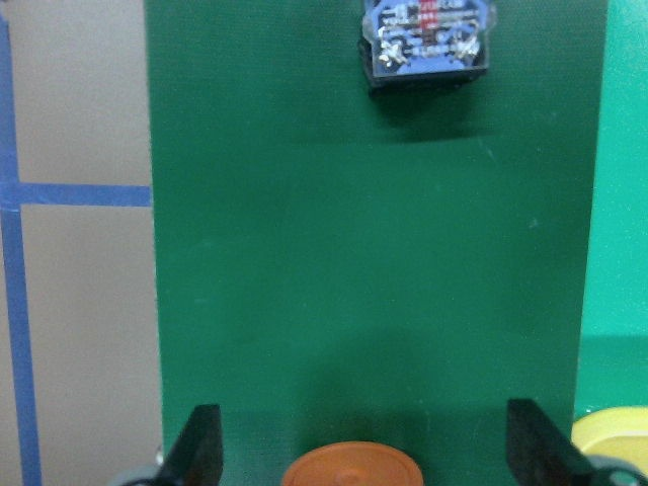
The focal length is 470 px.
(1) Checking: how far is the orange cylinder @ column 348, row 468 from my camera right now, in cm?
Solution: 16.6 cm.
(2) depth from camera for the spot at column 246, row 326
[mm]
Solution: 163 mm.
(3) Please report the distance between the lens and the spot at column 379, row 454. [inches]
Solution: 6.6 in.
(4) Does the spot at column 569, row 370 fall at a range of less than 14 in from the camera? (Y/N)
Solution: Y.
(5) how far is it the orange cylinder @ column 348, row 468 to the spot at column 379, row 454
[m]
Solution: 0.012 m.
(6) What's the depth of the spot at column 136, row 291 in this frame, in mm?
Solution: 232 mm.
